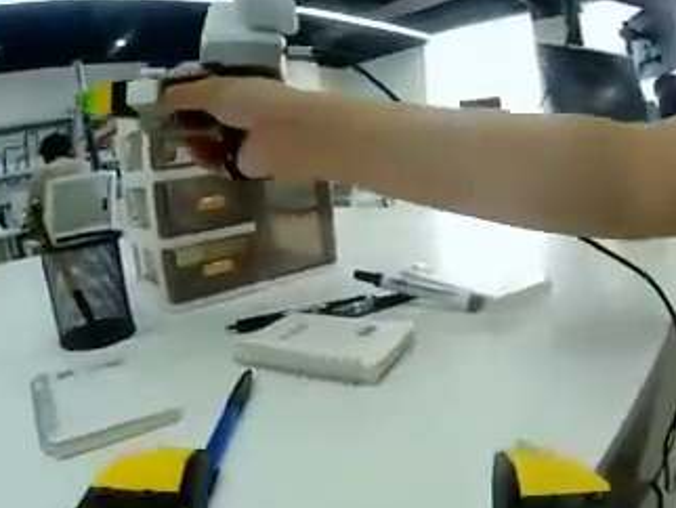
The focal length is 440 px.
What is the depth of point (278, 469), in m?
0.19
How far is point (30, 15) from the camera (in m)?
3.14
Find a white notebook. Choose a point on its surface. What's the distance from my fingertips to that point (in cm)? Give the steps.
Where the fingertips would meet: pixel (342, 409), depth ≈ 12.4 cm
White notebook: pixel (334, 349), depth ≈ 29.5 cm
Forward = object depth - fingertip depth = 29.5 - 12.4 = 17.1 cm
Right of the fingertips ≈ -0.9 cm
Down from the fingertips ≈ 2.5 cm
Distance = sqrt(forward^2 + right^2 + down^2) = sqrt(17.1^2 + (-0.9)^2 + 2.5^2) = 17.3 cm
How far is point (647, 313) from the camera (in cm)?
31.6
